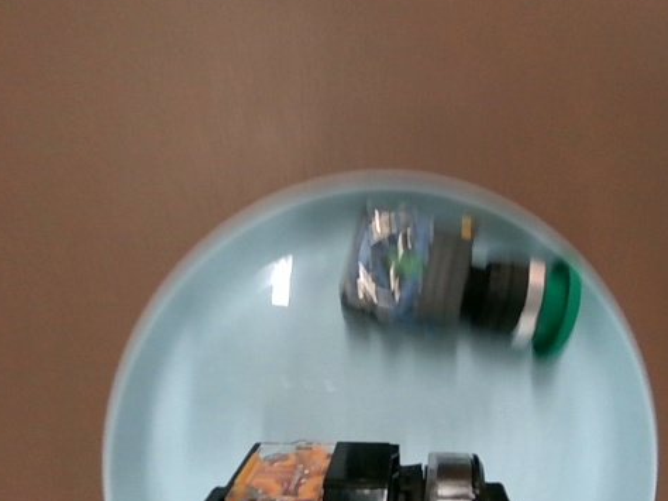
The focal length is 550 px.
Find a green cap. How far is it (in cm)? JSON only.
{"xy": [560, 308], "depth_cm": 18.6}
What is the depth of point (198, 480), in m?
0.187
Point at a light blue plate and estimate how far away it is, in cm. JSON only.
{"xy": [230, 366], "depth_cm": 19.5}
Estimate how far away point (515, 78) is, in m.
0.227
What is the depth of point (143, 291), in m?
0.197
